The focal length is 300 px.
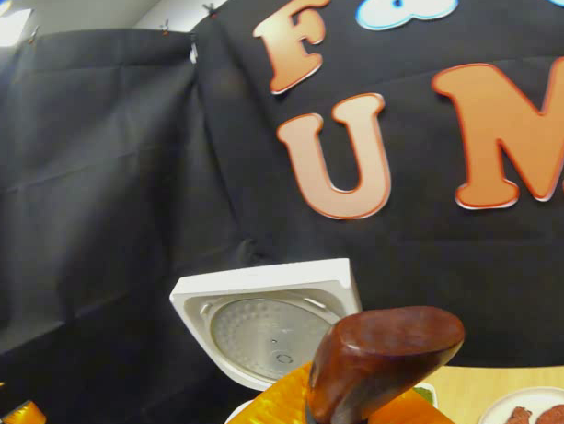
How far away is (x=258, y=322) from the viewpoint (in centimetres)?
33.0

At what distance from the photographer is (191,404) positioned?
72.4cm

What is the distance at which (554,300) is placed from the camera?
38.3 centimetres

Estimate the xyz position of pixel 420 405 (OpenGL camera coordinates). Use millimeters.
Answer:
(48, -82, -79)

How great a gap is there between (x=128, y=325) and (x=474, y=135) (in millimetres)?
965

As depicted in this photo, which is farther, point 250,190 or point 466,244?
point 250,190

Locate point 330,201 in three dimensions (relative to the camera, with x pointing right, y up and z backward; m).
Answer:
(0.125, 0.031, -0.753)

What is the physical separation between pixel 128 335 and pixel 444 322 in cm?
84.2

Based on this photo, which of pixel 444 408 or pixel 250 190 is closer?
pixel 444 408

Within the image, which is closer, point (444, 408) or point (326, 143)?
point (444, 408)

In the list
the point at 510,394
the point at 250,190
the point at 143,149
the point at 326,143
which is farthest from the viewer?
the point at 250,190

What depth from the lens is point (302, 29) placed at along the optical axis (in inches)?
26.06

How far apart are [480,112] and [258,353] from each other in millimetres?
595

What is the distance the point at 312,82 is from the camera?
689 millimetres

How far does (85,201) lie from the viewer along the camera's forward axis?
673 millimetres

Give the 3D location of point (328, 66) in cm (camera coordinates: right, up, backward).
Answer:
(9.6, 40.8, -64.2)

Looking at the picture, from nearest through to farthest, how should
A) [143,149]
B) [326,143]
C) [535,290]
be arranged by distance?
[535,290] → [326,143] → [143,149]

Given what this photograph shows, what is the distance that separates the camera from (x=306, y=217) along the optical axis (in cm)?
83.0

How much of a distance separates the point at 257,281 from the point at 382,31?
629 millimetres

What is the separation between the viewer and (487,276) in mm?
493

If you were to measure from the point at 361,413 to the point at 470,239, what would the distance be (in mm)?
569

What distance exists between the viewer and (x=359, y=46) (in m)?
0.568

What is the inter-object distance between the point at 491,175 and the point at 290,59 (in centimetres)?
61.1
